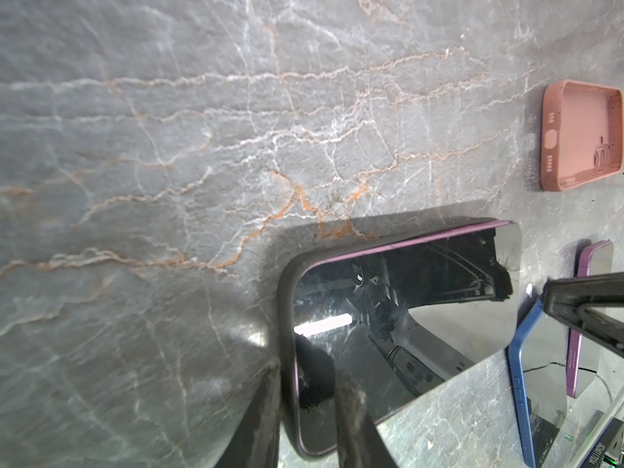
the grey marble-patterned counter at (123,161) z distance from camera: 2.7 inches.
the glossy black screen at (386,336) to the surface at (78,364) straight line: 4.1 inches.
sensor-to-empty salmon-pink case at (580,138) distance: 9.1 inches.
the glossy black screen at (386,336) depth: 4.4 inches.
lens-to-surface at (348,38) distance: 4.0 inches.
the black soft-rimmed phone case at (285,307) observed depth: 3.6 inches.
